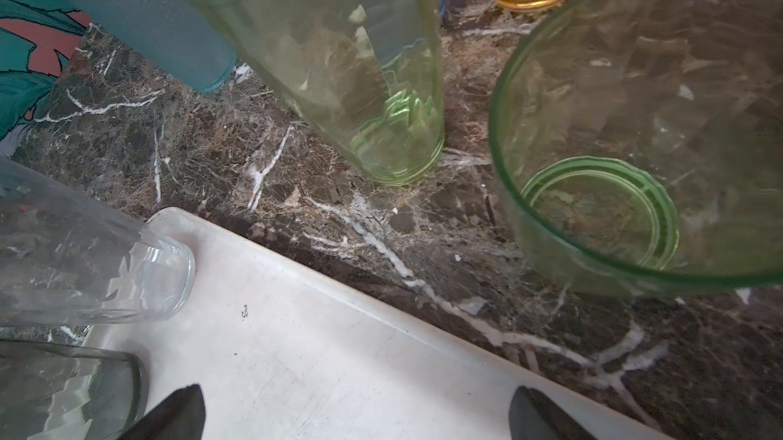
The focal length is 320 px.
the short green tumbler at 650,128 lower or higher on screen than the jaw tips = Higher
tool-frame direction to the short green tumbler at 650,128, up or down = Up
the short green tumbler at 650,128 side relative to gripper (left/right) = Right
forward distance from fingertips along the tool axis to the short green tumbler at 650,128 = 7.0 cm
